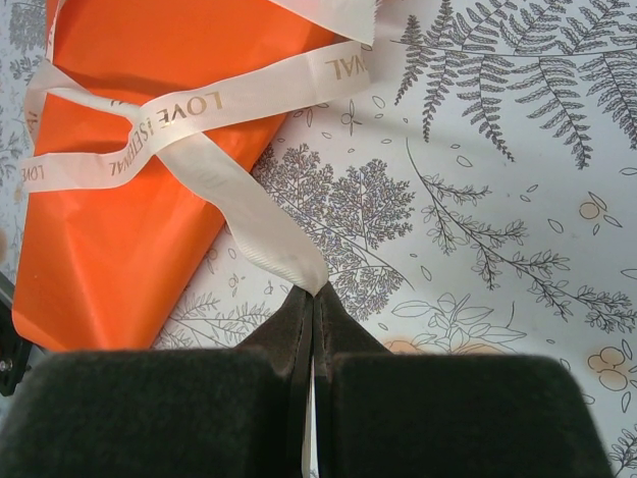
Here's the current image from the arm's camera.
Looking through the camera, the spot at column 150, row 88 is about 10.0 in away.
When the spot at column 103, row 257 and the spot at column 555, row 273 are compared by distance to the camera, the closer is the spot at column 555, row 273.
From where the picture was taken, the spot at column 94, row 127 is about 10.5 in away.
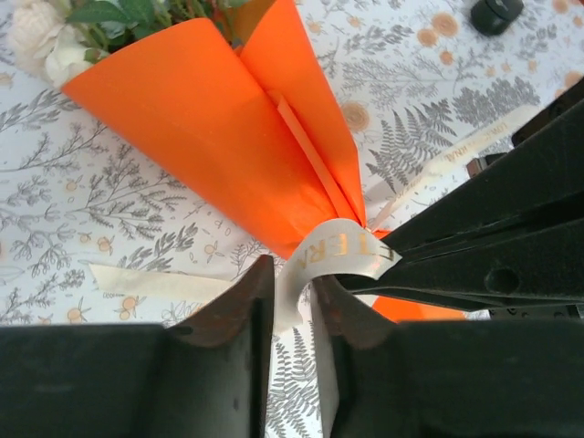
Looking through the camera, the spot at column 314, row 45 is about 17.6 in away.
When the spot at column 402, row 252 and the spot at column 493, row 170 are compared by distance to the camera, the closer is the spot at column 493, row 170.
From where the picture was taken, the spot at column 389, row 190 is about 16.5 in away.
